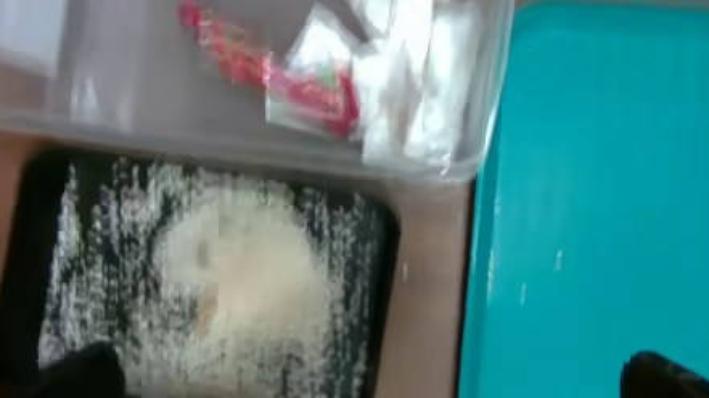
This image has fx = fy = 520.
The distance between the lens and the spot at [446, 355] is 385 millimeters.
The distance from the camera to the spot at [639, 108] is 379 millimeters.
From the lens, the spot at [555, 268] is about 379 millimeters away.
The camera sees the spot at [52, 82] at a depth of 385 millimeters.
As the crow flies, the spot at [589, 24] to the spot at [639, 108] is 73 millimeters.
Looking through the camera, the spot at [627, 188] is about 377 millimeters away.
